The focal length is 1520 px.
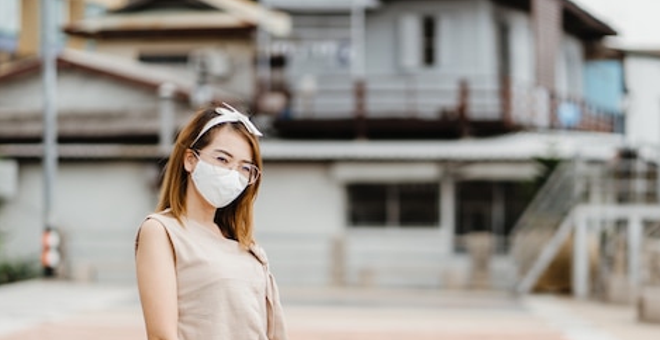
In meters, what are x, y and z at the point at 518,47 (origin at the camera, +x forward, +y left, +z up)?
(36.12, -4.49, 2.93)

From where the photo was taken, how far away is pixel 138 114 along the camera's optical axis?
34.2m

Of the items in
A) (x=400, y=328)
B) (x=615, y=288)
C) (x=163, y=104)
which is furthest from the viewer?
(x=163, y=104)

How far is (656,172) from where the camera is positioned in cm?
2916

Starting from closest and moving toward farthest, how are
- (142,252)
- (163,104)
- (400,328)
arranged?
(142,252)
(400,328)
(163,104)

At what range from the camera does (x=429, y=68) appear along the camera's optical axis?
1374 inches

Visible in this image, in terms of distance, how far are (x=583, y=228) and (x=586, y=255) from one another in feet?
1.68

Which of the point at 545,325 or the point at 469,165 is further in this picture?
the point at 469,165

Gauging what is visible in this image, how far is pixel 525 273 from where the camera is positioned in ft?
94.5

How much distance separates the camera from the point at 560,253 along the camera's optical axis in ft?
96.9

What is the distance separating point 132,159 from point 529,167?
857cm

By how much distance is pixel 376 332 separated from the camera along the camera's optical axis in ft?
62.2

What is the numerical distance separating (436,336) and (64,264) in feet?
44.0

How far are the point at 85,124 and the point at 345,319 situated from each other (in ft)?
47.9

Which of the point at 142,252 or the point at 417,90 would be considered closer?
the point at 142,252

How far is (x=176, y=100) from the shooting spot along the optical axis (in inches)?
1340

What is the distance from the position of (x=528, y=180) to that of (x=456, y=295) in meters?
4.50

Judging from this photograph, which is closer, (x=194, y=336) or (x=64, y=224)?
(x=194, y=336)

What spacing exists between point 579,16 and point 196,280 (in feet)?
113

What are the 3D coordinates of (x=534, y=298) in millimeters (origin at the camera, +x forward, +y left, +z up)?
(27399, -3694, -2331)

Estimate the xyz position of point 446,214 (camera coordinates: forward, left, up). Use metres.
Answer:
(32.87, -2.53, -0.96)

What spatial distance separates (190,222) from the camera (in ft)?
15.0

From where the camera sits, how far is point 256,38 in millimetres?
36918
